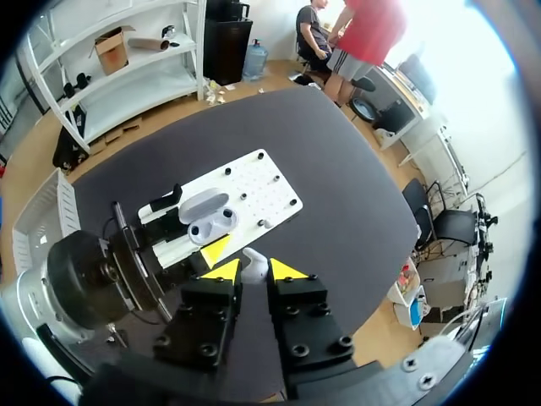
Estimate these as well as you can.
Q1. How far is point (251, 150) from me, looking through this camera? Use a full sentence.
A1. The depth of point (251, 150) is 393 mm.

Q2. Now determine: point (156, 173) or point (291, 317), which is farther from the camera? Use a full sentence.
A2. Comparing how far point (156, 173) and point (291, 317) are from the camera, the farther is point (156, 173).

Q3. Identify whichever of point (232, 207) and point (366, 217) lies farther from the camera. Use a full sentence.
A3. Given point (232, 207) and point (366, 217), the farther one from the lens is point (366, 217).

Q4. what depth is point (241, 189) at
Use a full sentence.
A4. Along the camera's viewing axis, point (241, 189) is 349 mm out.

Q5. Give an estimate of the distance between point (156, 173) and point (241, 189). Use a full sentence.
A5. The distance of point (156, 173) from point (241, 189) is about 183 mm.

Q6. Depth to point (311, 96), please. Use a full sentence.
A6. Point (311, 96) appears at a camera distance of 528 mm.

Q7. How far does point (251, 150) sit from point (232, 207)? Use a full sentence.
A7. The real-world distance between point (232, 207) and point (251, 150) is approximately 143 mm.

